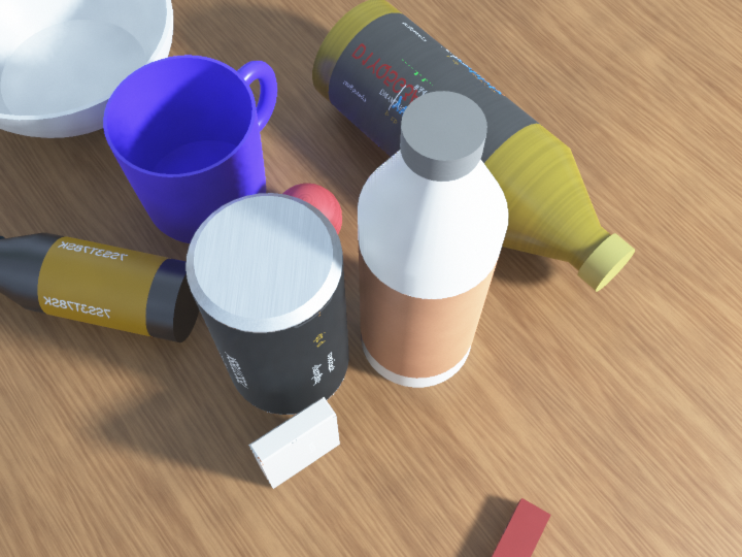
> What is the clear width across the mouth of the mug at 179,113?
76 mm
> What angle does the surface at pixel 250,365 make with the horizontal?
90°
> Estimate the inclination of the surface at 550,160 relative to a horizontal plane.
29°
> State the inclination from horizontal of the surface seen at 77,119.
80°
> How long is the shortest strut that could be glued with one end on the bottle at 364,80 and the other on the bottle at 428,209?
28 mm
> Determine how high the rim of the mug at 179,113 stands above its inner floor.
72 mm
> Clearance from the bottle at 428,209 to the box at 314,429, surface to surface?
41 mm
